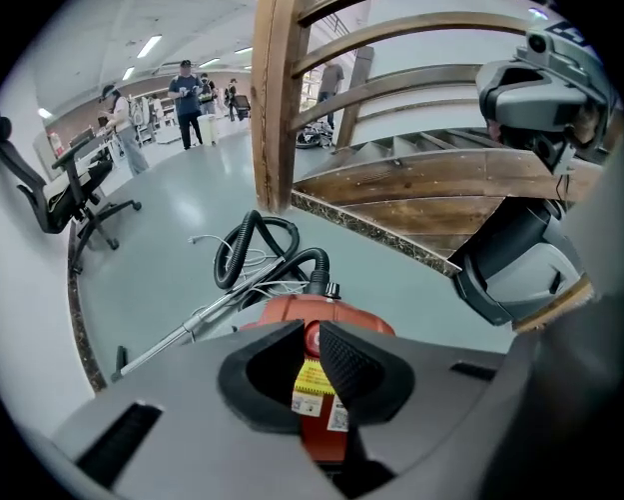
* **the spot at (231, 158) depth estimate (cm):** 133
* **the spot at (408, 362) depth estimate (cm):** 5
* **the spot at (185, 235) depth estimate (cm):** 67
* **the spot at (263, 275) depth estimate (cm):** 56
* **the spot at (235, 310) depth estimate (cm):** 51
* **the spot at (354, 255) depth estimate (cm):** 75
